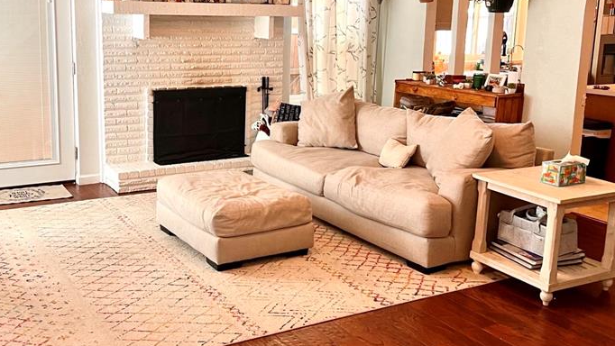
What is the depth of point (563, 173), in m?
3.833
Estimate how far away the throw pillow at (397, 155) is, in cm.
489.1
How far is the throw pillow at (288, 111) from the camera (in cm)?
648.8
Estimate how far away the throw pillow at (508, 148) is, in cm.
432.4
